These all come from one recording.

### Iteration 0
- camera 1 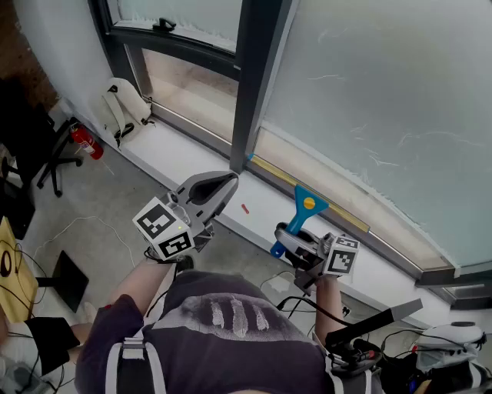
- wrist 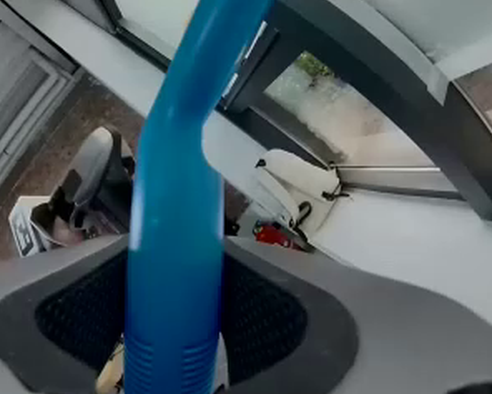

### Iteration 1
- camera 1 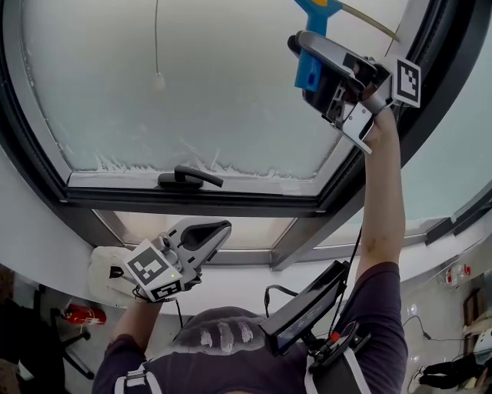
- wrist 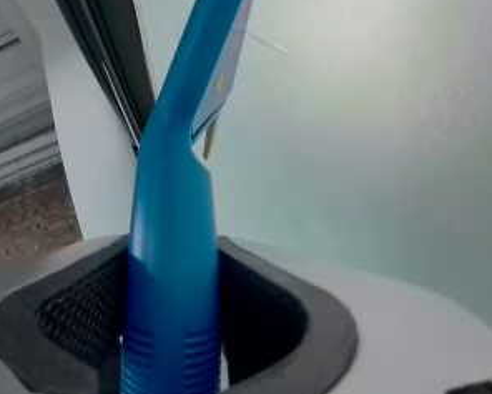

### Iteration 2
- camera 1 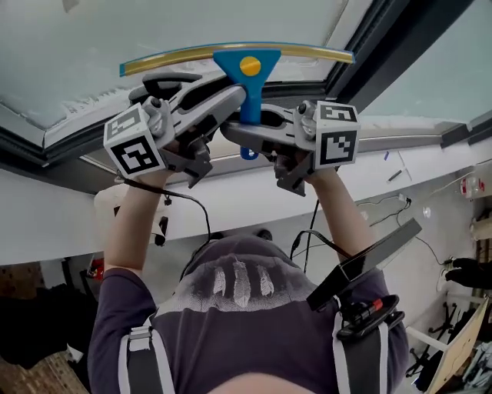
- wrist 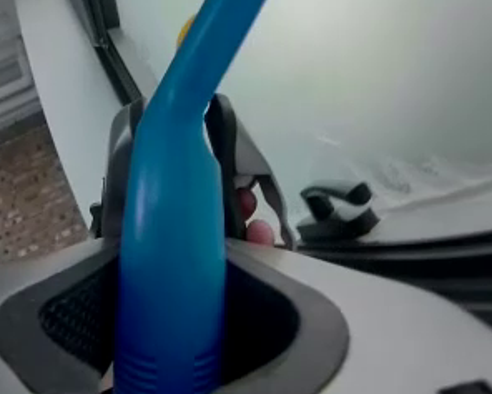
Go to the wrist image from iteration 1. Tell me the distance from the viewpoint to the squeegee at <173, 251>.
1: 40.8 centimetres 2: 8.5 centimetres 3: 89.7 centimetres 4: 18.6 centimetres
2: 8.5 centimetres
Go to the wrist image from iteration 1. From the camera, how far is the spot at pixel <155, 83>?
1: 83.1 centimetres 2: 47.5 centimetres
2: 47.5 centimetres
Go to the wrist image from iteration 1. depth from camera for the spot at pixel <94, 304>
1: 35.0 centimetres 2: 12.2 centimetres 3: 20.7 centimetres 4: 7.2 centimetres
4: 7.2 centimetres
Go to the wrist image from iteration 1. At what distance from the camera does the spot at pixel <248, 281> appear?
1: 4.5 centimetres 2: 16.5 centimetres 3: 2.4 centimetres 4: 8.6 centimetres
4: 8.6 centimetres
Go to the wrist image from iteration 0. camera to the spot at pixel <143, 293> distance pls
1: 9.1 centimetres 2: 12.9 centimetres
1: 9.1 centimetres
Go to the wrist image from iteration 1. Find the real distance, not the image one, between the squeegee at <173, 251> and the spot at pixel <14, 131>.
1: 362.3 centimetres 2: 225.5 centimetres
2: 225.5 centimetres
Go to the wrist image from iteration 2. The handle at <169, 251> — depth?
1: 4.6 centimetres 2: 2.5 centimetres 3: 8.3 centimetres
3: 8.3 centimetres
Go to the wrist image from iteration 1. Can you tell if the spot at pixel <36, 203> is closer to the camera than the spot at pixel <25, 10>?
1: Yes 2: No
2: No
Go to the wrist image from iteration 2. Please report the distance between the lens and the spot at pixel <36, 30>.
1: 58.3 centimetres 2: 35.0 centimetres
1: 58.3 centimetres
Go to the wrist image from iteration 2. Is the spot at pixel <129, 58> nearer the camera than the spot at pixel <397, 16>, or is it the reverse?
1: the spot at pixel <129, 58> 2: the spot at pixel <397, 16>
2: the spot at pixel <397, 16>
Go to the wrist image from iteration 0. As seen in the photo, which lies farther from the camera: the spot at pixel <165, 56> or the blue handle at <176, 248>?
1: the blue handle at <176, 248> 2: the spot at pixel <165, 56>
2: the spot at pixel <165, 56>
